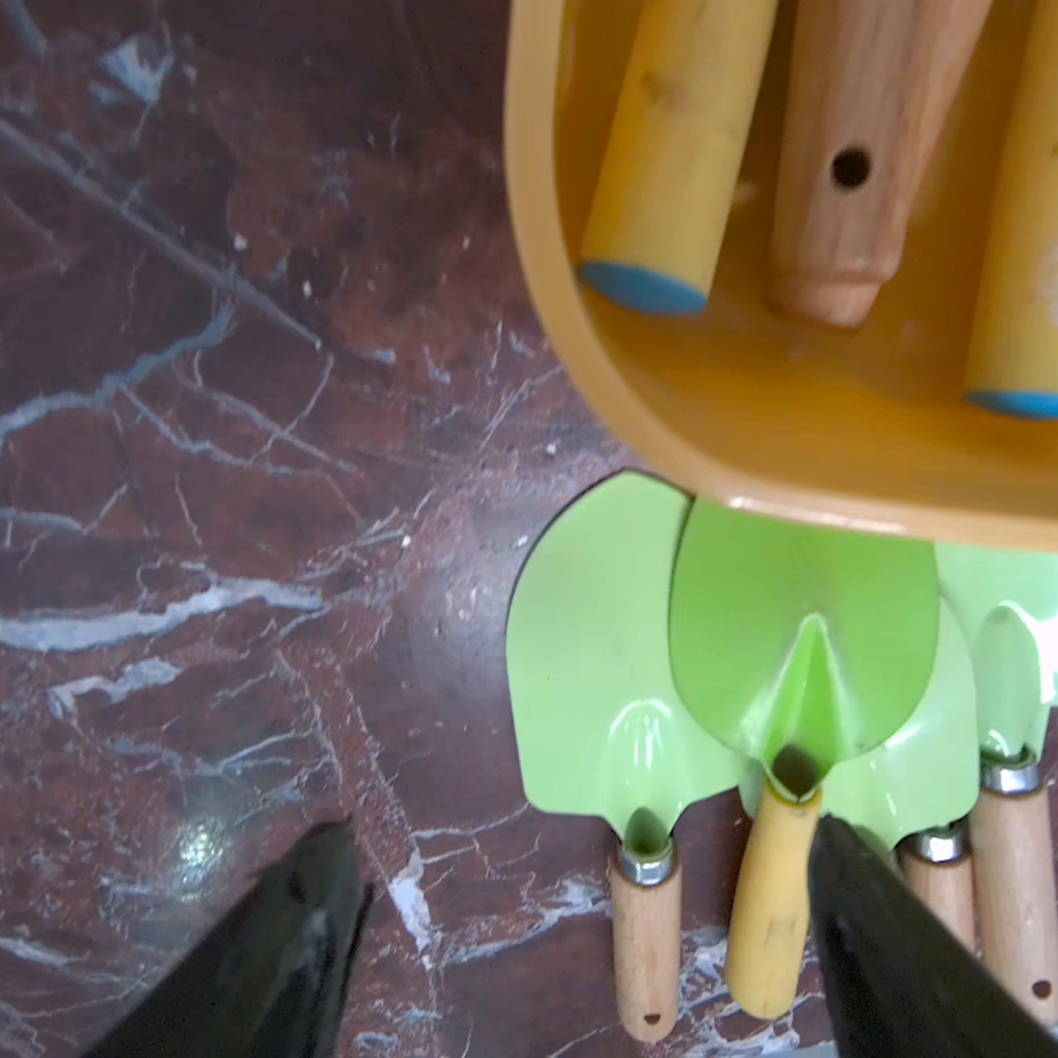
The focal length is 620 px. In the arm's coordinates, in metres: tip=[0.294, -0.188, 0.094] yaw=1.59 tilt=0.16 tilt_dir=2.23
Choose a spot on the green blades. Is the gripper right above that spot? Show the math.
Green blades: at (597, 640)
Where the gripper would land: (540, 582)
Offset right in the image: about 0.015 m
Offset up in the image: about -0.015 m
Image right, in the arm's axes = (cos(yaw), sin(yaw)) = (cos(1.59), sin(1.59)) = (-0.019, 1.000)
Image up, in the arm's axes = (-sin(yaw), cos(yaw)) = (-1.000, -0.019)
Move = offset right * image right + offset up * image up = 0.015 * (-0.019, 1.000) + (-0.015) * (-1.000, -0.019) = (0.015, 0.015) m
New position = tip + move = (0.294, -0.188) + (0.015, 0.015) = (0.309, -0.173) m
Length of the move = sqrt(0.015^2 + 0.015^2) = 0.021 m
Lined up (within 0.02 m)? 0.021 >= 0.02, so no
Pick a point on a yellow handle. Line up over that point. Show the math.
Yellow handle: at (768, 909)
Where the gripper would land: (540, 582)
Offset right in the image: about 0.068 m
Offset up in the image: about -0.102 m
Image right, in the arm's axes = (cos(yaw), sin(yaw)) = (cos(1.59), sin(1.59)) = (-0.019, 1.000)
Image up, in the arm's axes = (-sin(yaw), cos(yaw)) = (-1.000, -0.019)
Move = offset right * image right + offset up * image up = 0.068 * (-0.019, 1.000) + (-0.102) * (-1.000, -0.019) = (0.101, 0.070) m
New position = tip + move = (0.294, -0.188) + (0.101, 0.070) = (0.395, -0.118) m
Length of the move = sqrt(0.101^2 + 0.070^2) = 0.123 m
Lined up before moving (within 0.02 m)? 0.123 >= 0.02, so no
